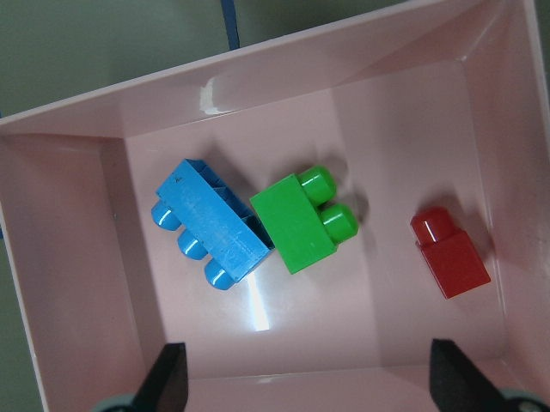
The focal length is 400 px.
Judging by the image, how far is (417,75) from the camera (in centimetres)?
28.3

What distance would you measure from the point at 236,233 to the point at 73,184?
141mm

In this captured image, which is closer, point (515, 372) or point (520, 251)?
point (520, 251)

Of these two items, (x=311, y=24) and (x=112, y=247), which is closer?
(x=311, y=24)

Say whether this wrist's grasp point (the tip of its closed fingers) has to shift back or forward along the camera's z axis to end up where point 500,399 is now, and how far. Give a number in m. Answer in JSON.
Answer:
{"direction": "back", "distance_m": 0.051}

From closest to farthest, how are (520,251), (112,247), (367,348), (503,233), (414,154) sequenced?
1. (520,251)
2. (503,233)
3. (414,154)
4. (367,348)
5. (112,247)

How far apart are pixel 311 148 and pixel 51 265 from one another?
20.9cm

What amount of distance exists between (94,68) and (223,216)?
0.180 m

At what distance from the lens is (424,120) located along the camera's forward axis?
284 millimetres

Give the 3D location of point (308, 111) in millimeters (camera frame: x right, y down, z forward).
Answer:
(24, -72, 303)

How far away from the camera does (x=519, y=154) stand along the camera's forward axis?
21.9 cm

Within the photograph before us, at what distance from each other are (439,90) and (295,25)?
116 mm

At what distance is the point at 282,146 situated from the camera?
311 mm

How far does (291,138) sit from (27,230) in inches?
7.81

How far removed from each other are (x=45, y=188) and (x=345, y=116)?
228 mm

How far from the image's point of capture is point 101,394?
1.011 ft

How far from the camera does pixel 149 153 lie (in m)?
0.339

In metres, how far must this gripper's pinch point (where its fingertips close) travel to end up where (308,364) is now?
0.180

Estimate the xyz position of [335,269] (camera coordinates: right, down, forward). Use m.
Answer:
(0.046, 0.050, 0.312)

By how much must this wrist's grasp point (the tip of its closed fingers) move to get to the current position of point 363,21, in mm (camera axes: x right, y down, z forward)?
(31, -149, 38)

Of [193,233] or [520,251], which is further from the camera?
[193,233]

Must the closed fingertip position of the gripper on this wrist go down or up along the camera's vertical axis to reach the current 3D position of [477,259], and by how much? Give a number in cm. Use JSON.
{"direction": "up", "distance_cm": 2.2}

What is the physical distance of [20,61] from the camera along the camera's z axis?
0.361m

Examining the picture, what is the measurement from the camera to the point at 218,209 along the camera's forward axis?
0.293 meters

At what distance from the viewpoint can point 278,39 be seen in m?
0.207

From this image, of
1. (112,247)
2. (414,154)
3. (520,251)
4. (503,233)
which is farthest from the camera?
(112,247)

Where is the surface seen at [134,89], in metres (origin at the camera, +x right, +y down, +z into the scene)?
(-0.084, -0.069, 0.235)
